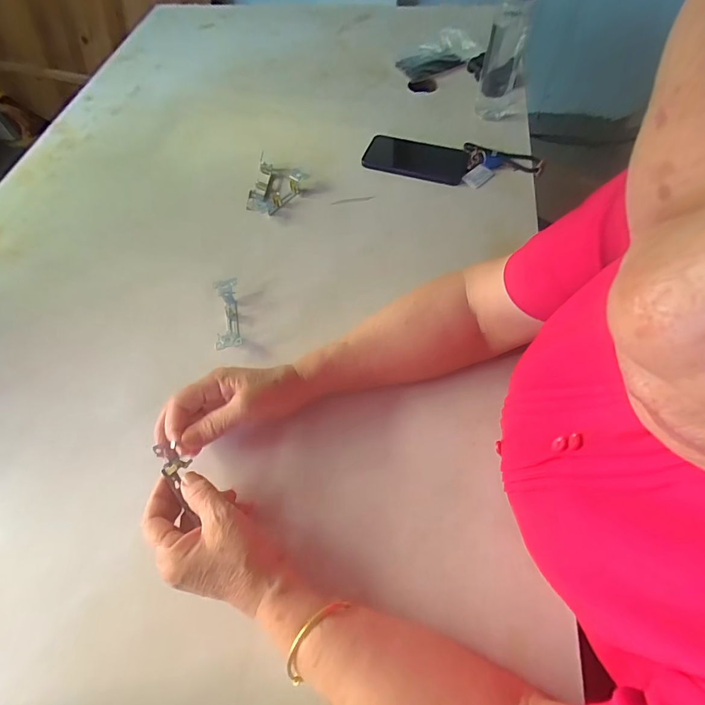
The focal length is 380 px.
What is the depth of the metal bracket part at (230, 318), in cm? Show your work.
Opposite edges: (228, 279), (228, 347)
True size parallel to the image plane ≈ 8.8 cm
Size in pixels = 347 - 279 = 68 px
Distance from the camera = focal length * true size / size in pixels = 380 * 8.8 / 68 = 49.2 cm
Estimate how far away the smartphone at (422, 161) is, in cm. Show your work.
Opposite edges: (365, 151), (467, 169)
True size parallel to the image plane ≈ 17.3 cm
Size in pixels = sqrt((467 - 365)^2 + (169 - 151)^2) = 104 px
Distance from the camera = focal length * true size / size in pixels = 380 * 17.3 / 104 = 63.2 cm
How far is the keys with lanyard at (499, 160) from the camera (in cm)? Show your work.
Opposite edges: (463, 150), (544, 165)
True size parallel to the image plane ≈ 13.1 cm
Size in pixels = sqrt((544 - 463)^2 + (165 - 150)^2) = 82 px
Distance from the camera = focal length * true size / size in pixels = 380 * 13.1 / 82 = 60.7 cm
